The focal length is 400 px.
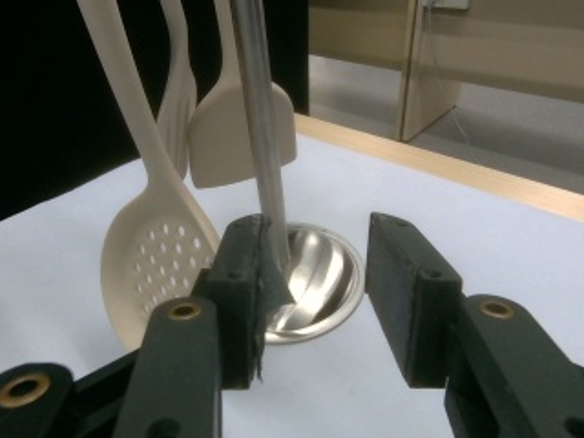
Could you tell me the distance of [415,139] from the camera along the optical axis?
6.459 ft

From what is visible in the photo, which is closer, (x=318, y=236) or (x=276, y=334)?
(x=276, y=334)

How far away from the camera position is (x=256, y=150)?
27.7 centimetres

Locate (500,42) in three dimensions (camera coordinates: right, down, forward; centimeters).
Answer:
(76.3, -64.4, 146.3)

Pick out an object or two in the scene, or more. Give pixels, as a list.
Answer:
- spatula [241,128]

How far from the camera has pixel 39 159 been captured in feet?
2.880

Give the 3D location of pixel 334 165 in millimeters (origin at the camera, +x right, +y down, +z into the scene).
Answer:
(54, -68, 508)

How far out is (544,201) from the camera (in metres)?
0.451

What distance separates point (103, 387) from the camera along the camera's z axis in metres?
0.062

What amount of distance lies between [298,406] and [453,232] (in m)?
0.231

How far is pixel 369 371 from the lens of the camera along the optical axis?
0.282 m

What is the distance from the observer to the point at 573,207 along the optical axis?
0.440 metres

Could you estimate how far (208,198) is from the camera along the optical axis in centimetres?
46.5

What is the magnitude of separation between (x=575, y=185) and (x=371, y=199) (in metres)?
1.545

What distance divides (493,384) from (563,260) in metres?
0.367

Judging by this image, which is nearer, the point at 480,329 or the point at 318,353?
the point at 480,329

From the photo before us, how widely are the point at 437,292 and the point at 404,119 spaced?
1922mm

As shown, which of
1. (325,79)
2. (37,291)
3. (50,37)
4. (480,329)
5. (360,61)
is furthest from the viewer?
(325,79)
